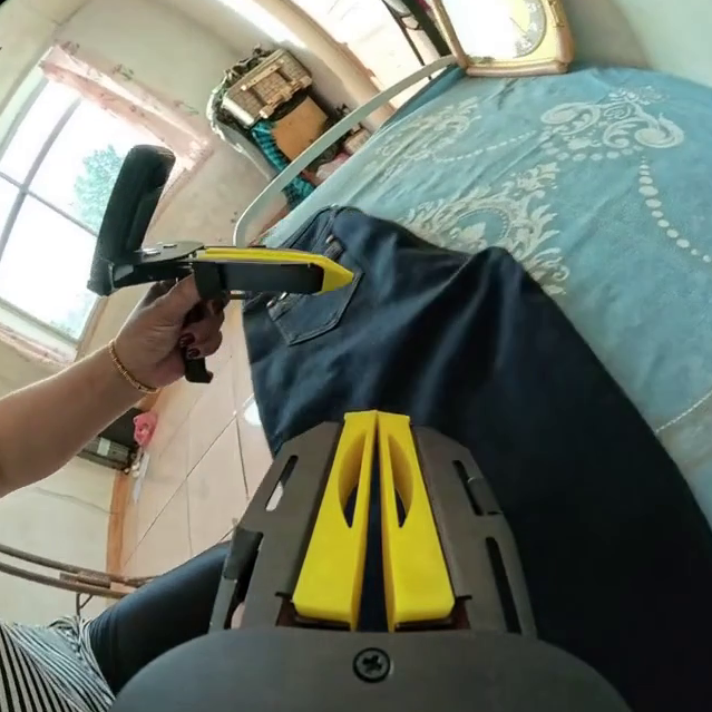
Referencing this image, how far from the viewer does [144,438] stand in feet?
11.805

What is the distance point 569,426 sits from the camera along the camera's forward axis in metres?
0.222

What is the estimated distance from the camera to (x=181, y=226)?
137.02 inches

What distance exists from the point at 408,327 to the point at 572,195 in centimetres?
33.3

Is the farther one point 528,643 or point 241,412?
point 241,412

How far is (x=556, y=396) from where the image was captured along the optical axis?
24.3 cm

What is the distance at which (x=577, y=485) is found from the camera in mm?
194

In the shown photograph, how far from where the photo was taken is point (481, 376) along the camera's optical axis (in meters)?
0.301

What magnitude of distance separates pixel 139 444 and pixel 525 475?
466.5 cm

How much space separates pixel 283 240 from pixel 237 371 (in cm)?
186.8

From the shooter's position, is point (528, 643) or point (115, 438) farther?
point (115, 438)

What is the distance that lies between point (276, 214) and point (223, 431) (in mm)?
2749

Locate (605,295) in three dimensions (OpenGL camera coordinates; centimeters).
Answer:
(27.0, 8.2, -28.2)

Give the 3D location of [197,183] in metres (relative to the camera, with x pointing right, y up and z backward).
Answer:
(-1.845, 2.119, -3.270)

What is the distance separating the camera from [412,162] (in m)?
0.756

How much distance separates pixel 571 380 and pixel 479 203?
386mm

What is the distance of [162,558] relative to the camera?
210.2 centimetres

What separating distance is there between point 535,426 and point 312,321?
0.408 meters

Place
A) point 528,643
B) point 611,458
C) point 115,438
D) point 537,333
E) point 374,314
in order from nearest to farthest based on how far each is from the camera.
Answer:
point 528,643
point 611,458
point 537,333
point 374,314
point 115,438

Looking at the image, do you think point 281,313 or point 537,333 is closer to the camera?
point 537,333

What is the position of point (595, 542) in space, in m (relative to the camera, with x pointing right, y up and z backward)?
(0.181, -0.128, -0.162)

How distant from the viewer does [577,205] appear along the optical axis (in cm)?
36.6

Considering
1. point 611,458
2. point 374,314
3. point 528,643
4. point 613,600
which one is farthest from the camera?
point 374,314
